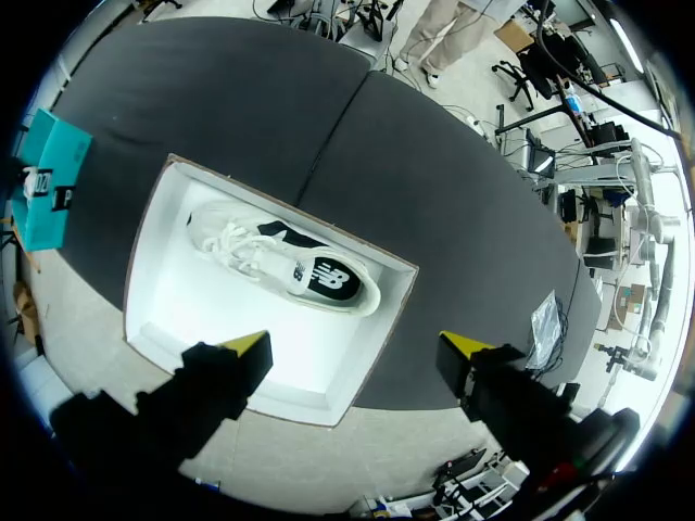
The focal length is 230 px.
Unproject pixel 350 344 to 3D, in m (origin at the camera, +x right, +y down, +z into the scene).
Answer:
(-0.003, 0.159, 0.390)

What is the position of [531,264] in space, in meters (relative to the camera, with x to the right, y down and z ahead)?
(0.545, 0.026, 0.537)

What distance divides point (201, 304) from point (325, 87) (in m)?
0.450

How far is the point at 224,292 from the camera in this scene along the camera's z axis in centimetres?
32.8

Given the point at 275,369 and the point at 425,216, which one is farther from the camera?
the point at 425,216

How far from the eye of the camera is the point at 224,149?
0.313m

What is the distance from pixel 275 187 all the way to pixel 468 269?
1.385ft

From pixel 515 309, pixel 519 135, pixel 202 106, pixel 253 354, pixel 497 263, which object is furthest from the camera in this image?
pixel 519 135

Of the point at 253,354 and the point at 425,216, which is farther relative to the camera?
the point at 425,216

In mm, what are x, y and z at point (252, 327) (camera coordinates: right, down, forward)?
(-166, 119, 344)

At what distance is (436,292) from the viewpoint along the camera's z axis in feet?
1.441

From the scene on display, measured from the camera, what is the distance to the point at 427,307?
1.432 ft

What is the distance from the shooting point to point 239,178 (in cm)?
32.6

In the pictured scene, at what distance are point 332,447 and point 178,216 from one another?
5.981 ft

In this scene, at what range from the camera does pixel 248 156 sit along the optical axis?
32.6 cm

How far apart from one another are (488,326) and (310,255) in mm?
495

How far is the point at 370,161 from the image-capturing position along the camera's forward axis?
382mm

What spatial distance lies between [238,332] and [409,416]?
1704mm

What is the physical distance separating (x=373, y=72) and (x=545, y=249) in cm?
73.2

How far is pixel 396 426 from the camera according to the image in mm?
1412

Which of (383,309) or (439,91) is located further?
(439,91)

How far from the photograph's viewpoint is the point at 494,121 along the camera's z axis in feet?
4.624

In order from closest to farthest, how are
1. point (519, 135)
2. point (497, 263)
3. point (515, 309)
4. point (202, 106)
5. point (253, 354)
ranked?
point (253, 354), point (202, 106), point (497, 263), point (515, 309), point (519, 135)
